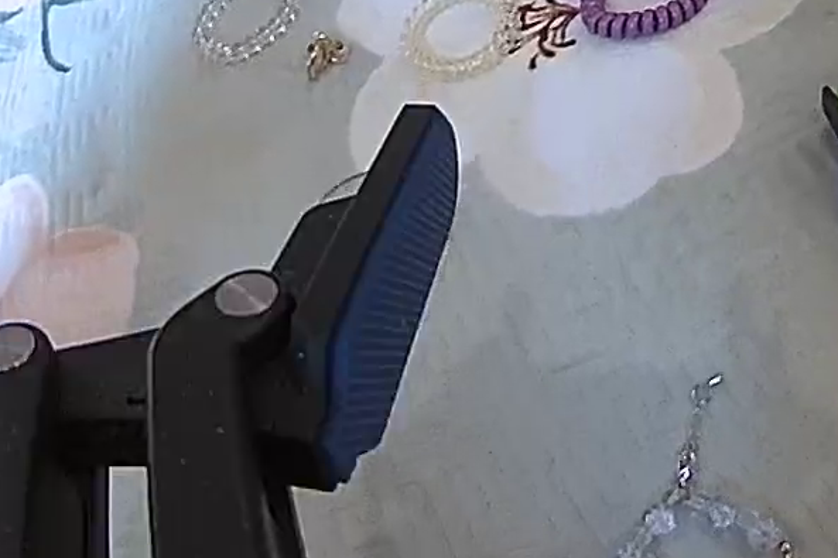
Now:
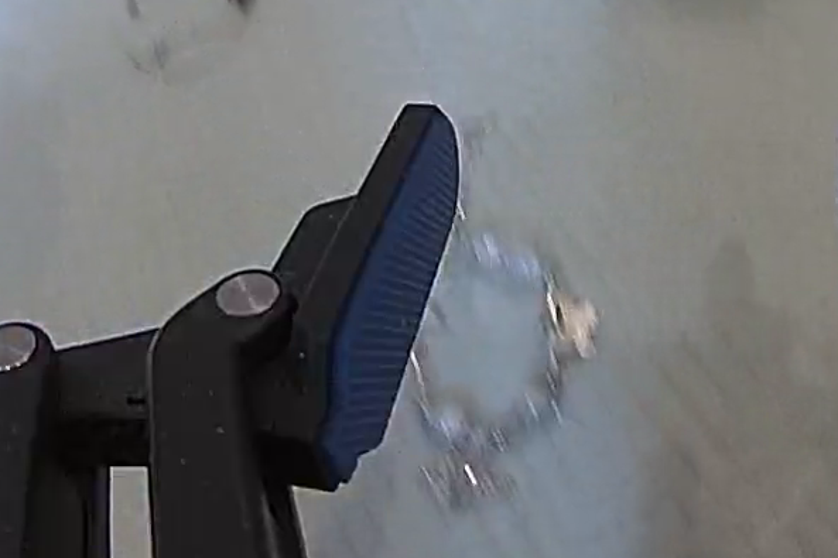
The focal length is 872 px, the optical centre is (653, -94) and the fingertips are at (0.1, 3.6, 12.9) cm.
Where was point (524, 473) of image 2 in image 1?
out of view
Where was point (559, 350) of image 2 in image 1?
out of view
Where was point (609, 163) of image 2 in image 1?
out of view
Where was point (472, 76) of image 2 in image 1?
[696, 329]
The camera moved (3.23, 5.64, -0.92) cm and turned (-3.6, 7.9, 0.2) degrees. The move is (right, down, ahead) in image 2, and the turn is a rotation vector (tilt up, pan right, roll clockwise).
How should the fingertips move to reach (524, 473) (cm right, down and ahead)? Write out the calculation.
Match in image 1: out of view, so can't triangulate
Depth by eye: about 15.6 cm
Right of the camera: about -2.8 cm
Down from the camera: about 12.1 cm
Offset = (right, down, depth) - fingertips = (-2.8, 12.1, 15.6) - (0.1, 3.6, 12.9) = (-2.9, 8.5, 2.7) cm
Would the fingertips close on that exact spot? no
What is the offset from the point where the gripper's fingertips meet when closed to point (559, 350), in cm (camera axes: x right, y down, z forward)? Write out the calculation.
Match in image 1: out of view, so can't triangulate
Depth by eye: about 17.7 cm
Right of the camera: about -2.1 cm
Down from the camera: about 10.0 cm
Offset = (right, down, depth) - fingertips = (-2.1, 10.0, 17.7) - (0.1, 3.6, 12.9) = (-2.2, 6.4, 4.8) cm
Would the fingertips close on that exact spot? no
